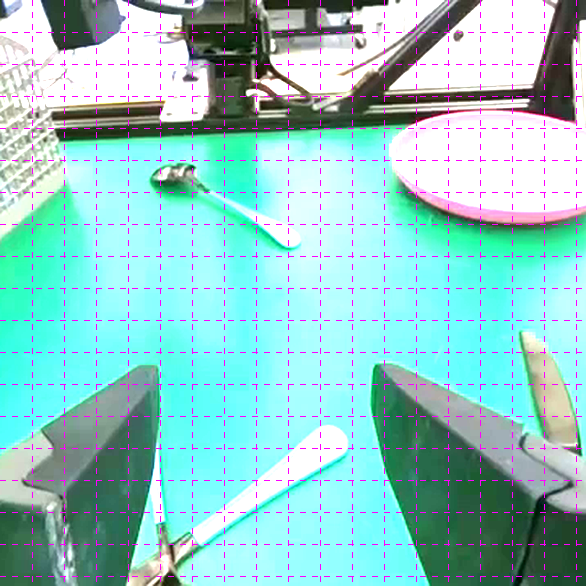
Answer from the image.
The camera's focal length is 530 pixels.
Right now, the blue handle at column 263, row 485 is 188 mm from the gripper tips.
